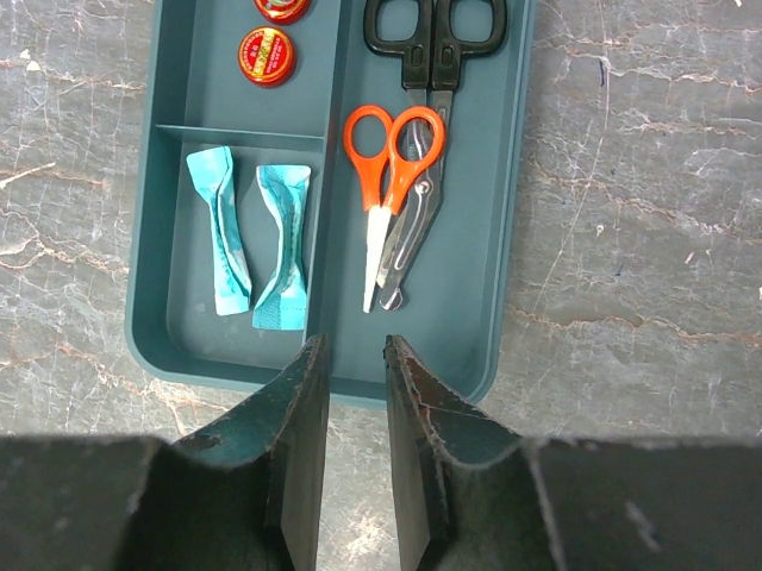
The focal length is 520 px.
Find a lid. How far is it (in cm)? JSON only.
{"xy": [268, 46], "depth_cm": 22.9}
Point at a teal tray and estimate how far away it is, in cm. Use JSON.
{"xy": [278, 124], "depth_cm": 23.7}
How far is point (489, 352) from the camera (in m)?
0.216
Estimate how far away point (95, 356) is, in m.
0.251
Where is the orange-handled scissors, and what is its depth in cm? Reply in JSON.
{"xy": [404, 169], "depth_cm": 22.4}
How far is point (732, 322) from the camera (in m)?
0.218
